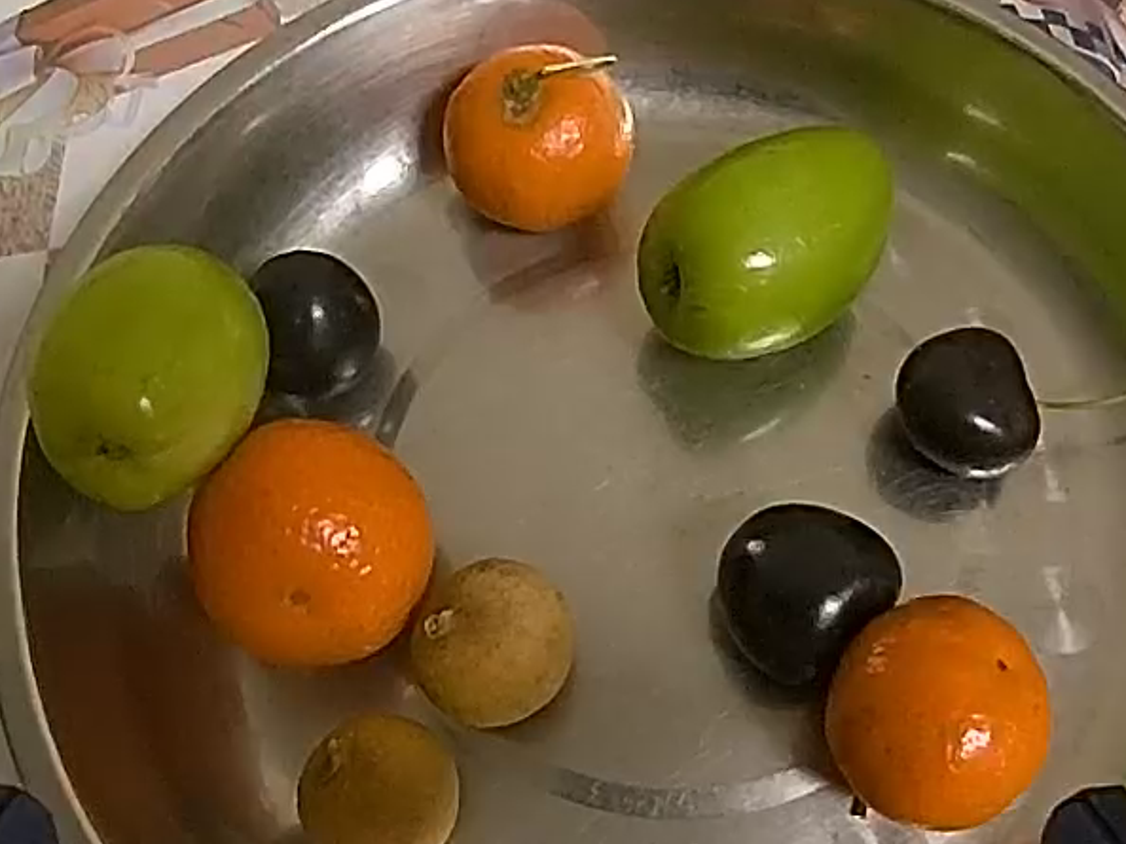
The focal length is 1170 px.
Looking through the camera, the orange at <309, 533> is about 7 in away.
